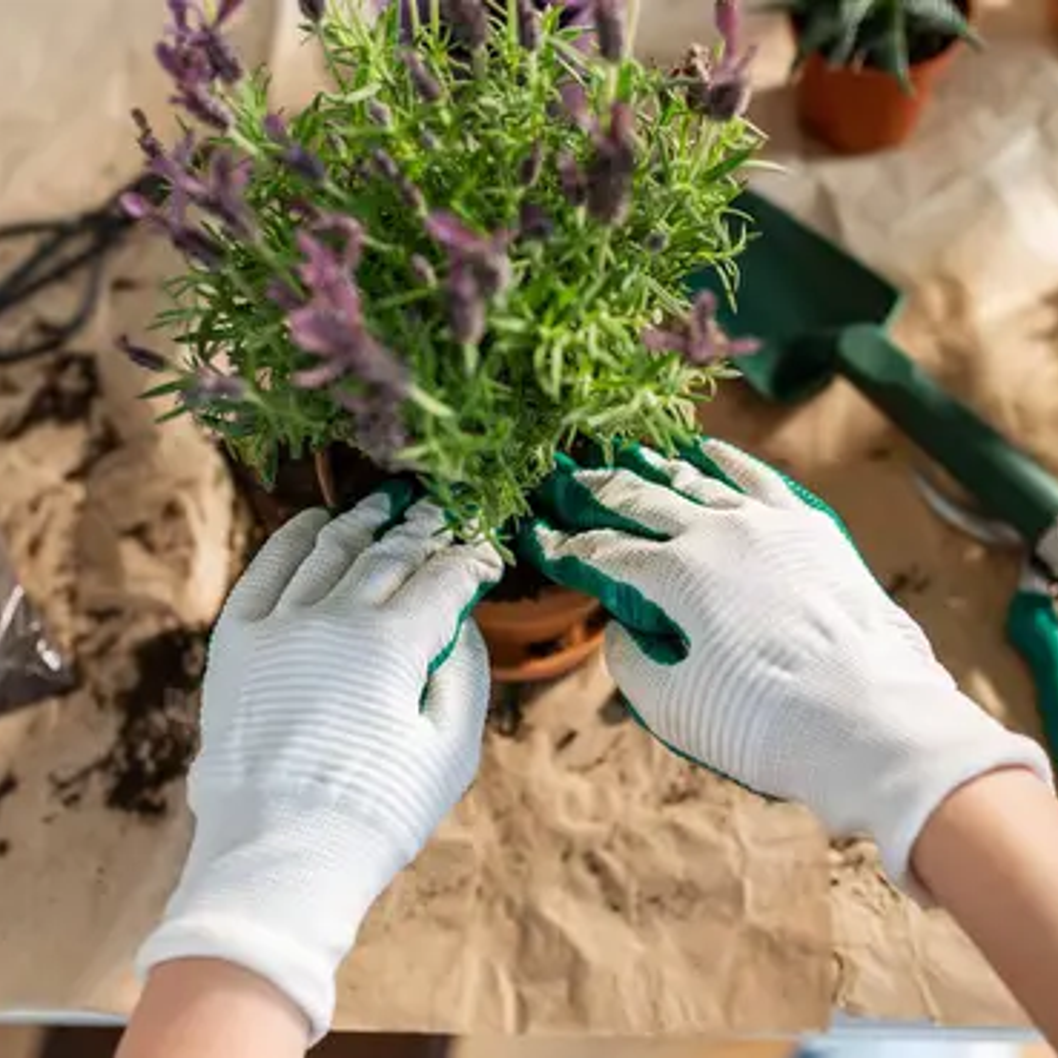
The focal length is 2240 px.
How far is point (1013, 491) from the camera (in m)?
0.991
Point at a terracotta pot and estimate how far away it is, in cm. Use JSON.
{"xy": [500, 620], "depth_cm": 91.2}
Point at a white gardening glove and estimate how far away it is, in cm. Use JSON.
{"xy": [328, 741], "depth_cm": 80.5}
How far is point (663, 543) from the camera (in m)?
0.847
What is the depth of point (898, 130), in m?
1.108
